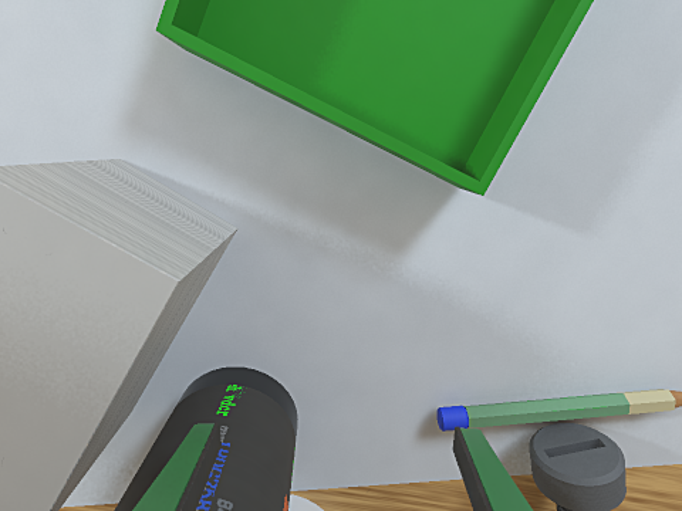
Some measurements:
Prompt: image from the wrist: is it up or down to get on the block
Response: In my own camera frame, to point at the block I have to go up.

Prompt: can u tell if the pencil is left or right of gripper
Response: Aligning the TCP with the pencil requires a shift to the right.

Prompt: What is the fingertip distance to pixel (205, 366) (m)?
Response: The distance separating pixel (205, 366) from the fingertips is 0.097 m.

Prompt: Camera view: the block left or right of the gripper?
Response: To bring the tool in line with the block, nudge it left.

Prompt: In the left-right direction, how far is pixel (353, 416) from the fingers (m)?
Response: The sideways correction needed to align the end effector with pixel (353, 416) is 0.007 m to the right.

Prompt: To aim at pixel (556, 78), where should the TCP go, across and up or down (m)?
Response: The end effector points straight at pixel (556, 78) after shifting 0.086 m to the right and 0.104 m up.

